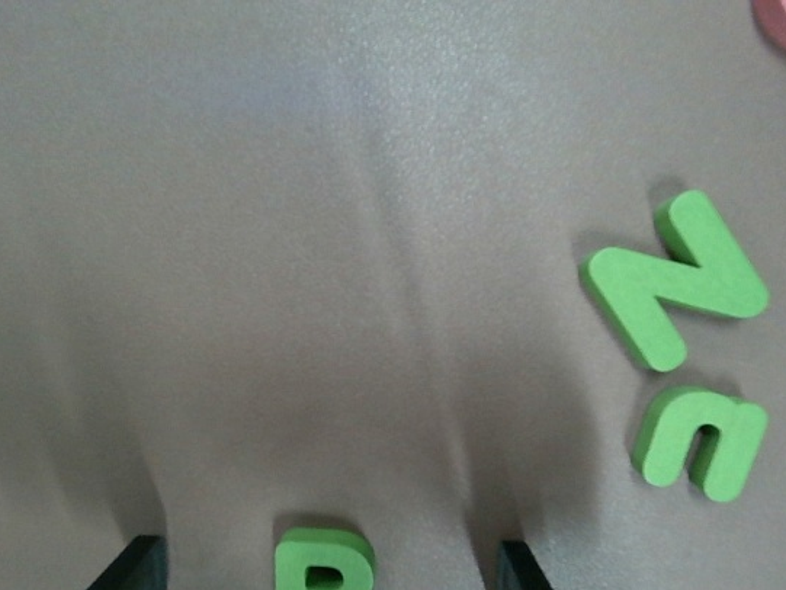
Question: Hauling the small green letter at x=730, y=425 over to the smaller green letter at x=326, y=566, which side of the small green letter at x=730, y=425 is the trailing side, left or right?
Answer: right

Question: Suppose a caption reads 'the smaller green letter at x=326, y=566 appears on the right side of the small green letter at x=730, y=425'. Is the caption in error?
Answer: yes

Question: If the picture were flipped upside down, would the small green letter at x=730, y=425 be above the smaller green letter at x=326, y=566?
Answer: no

